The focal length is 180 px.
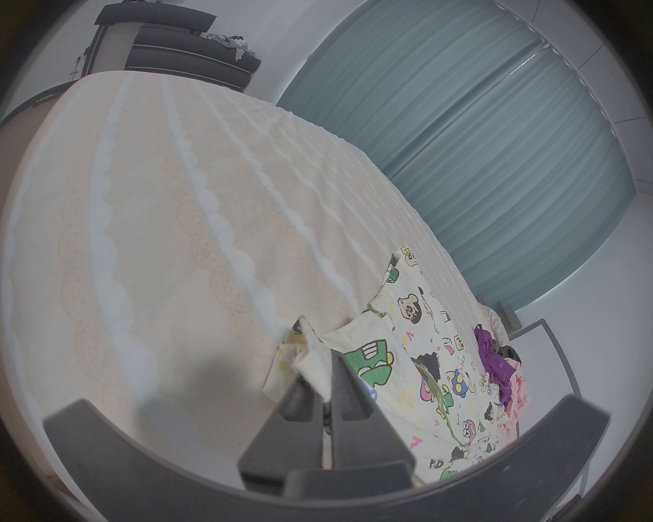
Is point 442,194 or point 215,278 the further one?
point 442,194

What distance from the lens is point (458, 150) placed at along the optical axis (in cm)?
101.2

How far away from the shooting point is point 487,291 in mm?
1272

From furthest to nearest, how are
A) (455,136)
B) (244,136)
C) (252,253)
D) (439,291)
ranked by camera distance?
(455,136)
(439,291)
(244,136)
(252,253)

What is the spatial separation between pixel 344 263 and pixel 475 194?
1528 millimetres

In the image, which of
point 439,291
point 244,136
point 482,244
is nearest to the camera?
point 244,136

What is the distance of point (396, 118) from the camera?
1133 millimetres

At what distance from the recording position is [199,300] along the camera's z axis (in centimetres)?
8.1

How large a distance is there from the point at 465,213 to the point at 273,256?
5.176 ft

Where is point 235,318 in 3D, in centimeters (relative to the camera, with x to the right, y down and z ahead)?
(-5.1, 3.2, 9.0)

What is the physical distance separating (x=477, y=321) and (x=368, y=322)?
84.2 centimetres

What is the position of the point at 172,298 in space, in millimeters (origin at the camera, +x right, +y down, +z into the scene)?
(-78, 19, 72)

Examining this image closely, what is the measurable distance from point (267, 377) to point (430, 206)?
61.37 inches

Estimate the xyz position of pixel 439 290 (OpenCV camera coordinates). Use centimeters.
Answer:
(29.4, 7.7, 40.6)

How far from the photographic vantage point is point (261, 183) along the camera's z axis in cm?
17.4

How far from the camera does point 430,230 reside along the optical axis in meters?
1.01

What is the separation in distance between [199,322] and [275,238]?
3.47 inches

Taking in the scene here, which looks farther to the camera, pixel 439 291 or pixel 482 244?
pixel 482 244

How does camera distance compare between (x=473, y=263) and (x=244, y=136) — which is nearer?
(x=244, y=136)

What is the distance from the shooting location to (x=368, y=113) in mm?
1215

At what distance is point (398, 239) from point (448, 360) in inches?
10.53

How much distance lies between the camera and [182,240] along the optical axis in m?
0.09

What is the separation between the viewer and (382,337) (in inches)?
4.92
